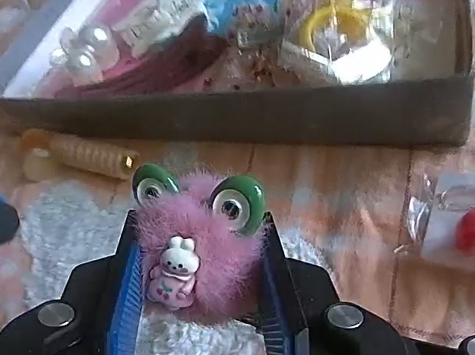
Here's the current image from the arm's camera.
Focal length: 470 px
(1) Would a ruler show the fuzzy pink hair clip as wider than 60 mm?
Solution: No
(2) How far is the fuzzy pink hair clip from me, looking through this camera? Tell me briefly.
Solution: About 102 mm.
